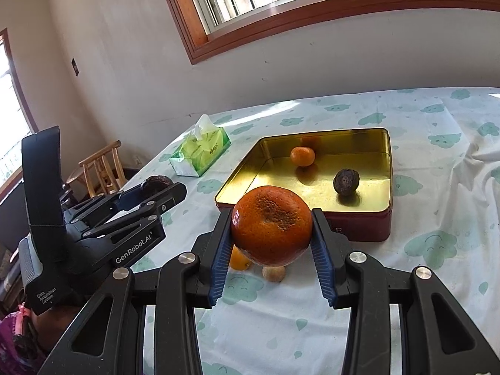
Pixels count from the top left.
Q: A snug case is made for the green tissue pack and another for the dark wrinkled fruit at (347, 179). Which case should the gripper reach for to store the green tissue pack, the smaller box or the bigger box?
[A] the bigger box
[B] the smaller box
A: A
Q: If the left arm grips the dark wrinkled fruit at (347, 179) across its width and the right arm grips the green tissue pack the same way, which arm's gripper is open narrower, left arm or right arm?
[A] right arm
[B] left arm
A: B
Q: If the green tissue pack and the dark wrinkled fruit at (347, 179) swapped places, would the green tissue pack look bigger to the camera afterward?
[A] no
[B] yes
A: B
Q: Which is horizontally closer to the image's right edge, the green tissue pack or the dark wrinkled fruit at (347, 179)?
[A] the green tissue pack
[B] the dark wrinkled fruit
A: B
Q: Could the gripper sweep through the whole right half of the photo and hit the dark wrinkled fruit at (347, 179)?
[A] yes
[B] no
A: A
Q: If two balls were rolled at equal speed straight from the camera, one to the dark wrinkled fruit at (347, 179) and one to the green tissue pack, which object would be hit first, the dark wrinkled fruit at (347, 179) or the green tissue pack?
[A] the dark wrinkled fruit
[B] the green tissue pack
A: A
